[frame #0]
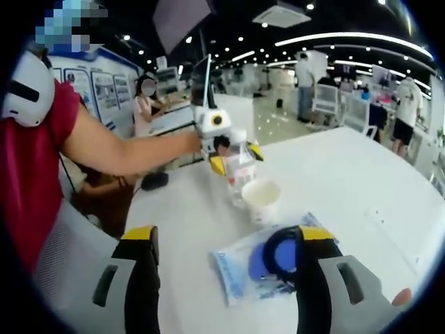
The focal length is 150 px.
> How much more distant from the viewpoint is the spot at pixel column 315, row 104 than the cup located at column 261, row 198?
181.2 cm
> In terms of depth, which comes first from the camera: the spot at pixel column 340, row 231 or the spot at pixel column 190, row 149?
the spot at pixel column 340, row 231
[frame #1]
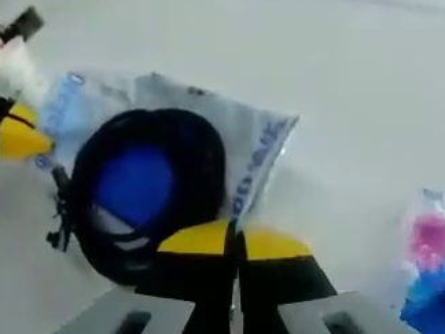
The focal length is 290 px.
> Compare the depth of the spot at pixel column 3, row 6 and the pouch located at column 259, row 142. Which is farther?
the spot at pixel column 3, row 6
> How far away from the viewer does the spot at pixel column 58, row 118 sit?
20.8 cm
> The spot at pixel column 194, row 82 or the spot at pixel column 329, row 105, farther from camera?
the spot at pixel column 194, row 82
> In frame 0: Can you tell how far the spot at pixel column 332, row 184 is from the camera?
33.9 cm
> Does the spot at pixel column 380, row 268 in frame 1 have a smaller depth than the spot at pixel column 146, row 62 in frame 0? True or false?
true
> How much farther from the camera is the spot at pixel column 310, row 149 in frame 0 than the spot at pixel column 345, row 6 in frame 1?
29.2 cm
